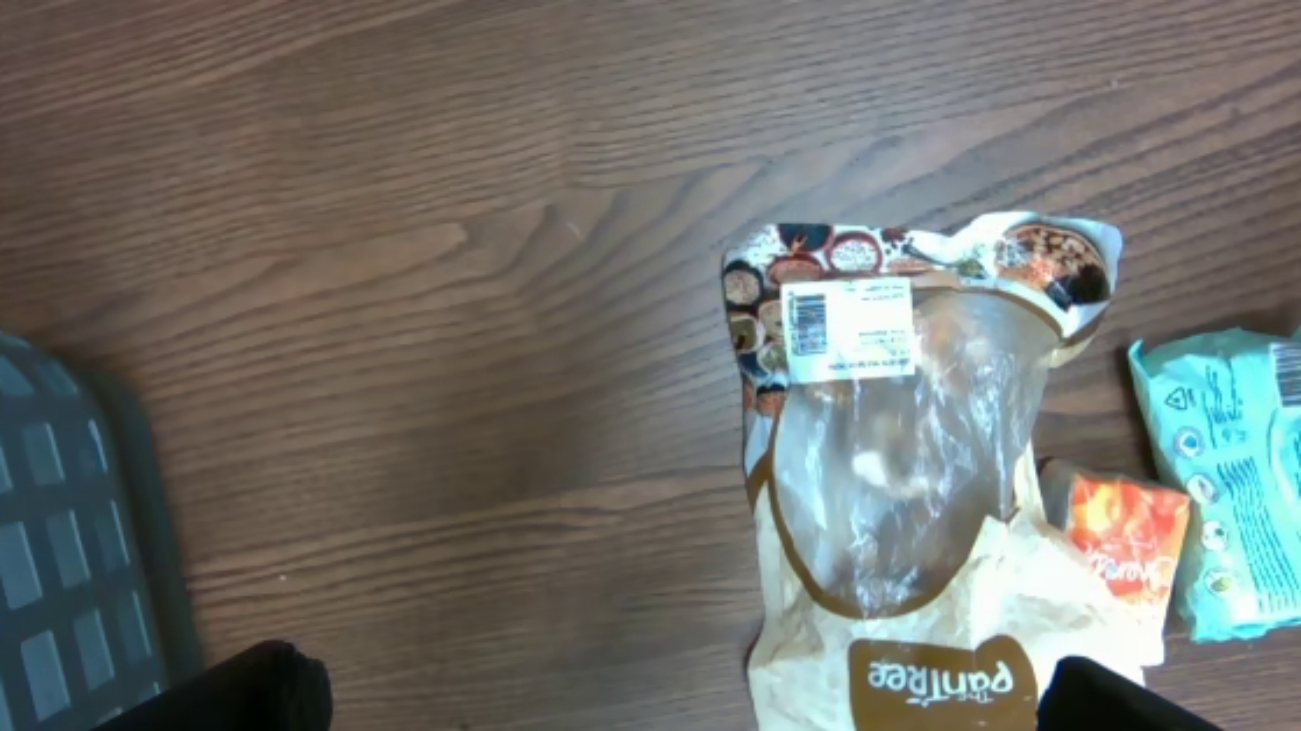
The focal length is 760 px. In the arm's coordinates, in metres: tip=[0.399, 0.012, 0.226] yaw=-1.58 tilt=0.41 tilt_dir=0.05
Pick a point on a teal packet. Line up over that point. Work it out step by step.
Teal packet: pixel (1281, 562)
Spot straight below the gripper: (686, 473)
Offset right in the image ≈ 0.232 m
Offset up in the image ≈ -0.028 m
Image right, in the arm's axes = (cos(yaw), sin(yaw)) = (cos(-1.58), sin(-1.58)) = (-0.009, -1.000)
Image up, in the arm's axes = (-sin(yaw), cos(yaw)) = (1.000, -0.009)
Move = offset right * image right + offset up * image up = 0.232 * (-0.009, -1.000) + (-0.028) * (1.000, -0.009) = (-0.030, -0.232) m
Goal = tip + move = (0.399, 0.012) + (-0.030, -0.232) = (0.369, -0.220) m
Distance to move = sqrt((-0.030)^2 + (-0.232)^2) = 0.234 m
Lined up before the move (within 0.02 m)? 0.234 >= 0.02, so no
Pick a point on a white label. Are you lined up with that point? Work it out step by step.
White label: pixel (845, 317)
Spot straight below the gripper: (686, 473)
Offset right in the image ≈ 0.060 m
Offset up in the image ≈ 0.065 m
Image right, in the arm's axes = (cos(yaw), sin(yaw)) = (cos(-1.58), sin(-1.58)) = (-0.009, -1.000)
Image up, in the arm's axes = (-sin(yaw), cos(yaw)) = (1.000, -0.009)
Move = offset right * image right + offset up * image up = 0.060 * (-0.009, -1.000) + 0.065 * (1.000, -0.009) = (0.064, -0.061) m
Goal = tip + move = (0.399, 0.012) + (0.064, -0.061) = (0.463, -0.049) m
Distance to move = sqrt(0.064^2 + (-0.061)^2) = 0.088 m
Lined up (within 0.02 m)? 0.088 >= 0.02, so no
